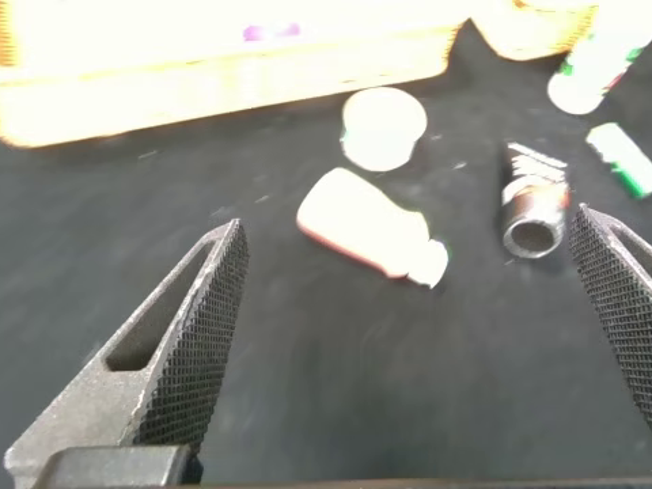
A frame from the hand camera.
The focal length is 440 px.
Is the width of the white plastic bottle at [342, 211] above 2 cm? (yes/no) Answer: yes
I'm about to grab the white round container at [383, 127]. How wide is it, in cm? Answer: 6.8 cm
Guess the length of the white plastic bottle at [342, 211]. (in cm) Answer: 11.5 cm
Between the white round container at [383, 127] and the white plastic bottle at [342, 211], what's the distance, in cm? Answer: 8.7 cm
